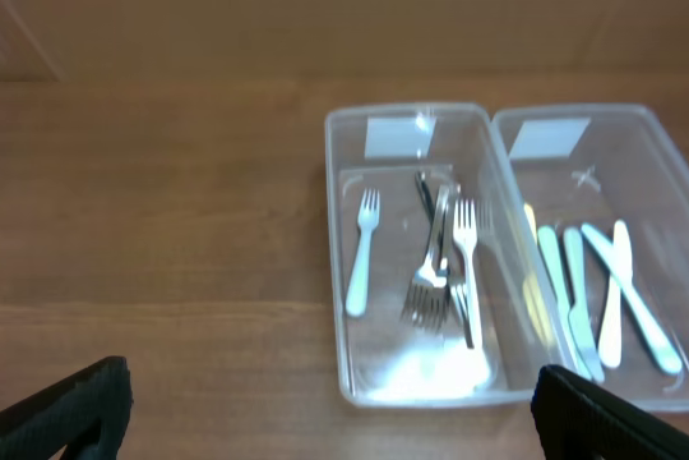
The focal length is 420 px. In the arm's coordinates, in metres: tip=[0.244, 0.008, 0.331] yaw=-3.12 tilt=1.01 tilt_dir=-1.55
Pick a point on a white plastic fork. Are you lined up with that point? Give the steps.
White plastic fork: pixel (371, 198)
Where the gripper would land if lowered straight down: (332, 459)
Offset right in the image ~ 0.046 m
Offset up in the image ~ 0.285 m
Image right, in the arm's axes = (cos(yaw), sin(yaw)) = (cos(-3.12), sin(-3.12)) = (-1.000, -0.022)
Image up, in the arm's axes = (-sin(yaw), cos(yaw)) = (0.022, -1.000)
Move = offset right * image right + offset up * image up = 0.046 * (-1.000, -0.022) + 0.285 * (0.022, -1.000) = (-0.040, -0.286) m
Target = tip + move = (0.244, 0.008) + (-0.040, -0.286) = (0.204, -0.278) m
Length of the move = sqrt((-0.040)**2 + (-0.286)**2) = 0.289 m
Lined up (within 0.02 m)? 0.289 >= 0.02, so no
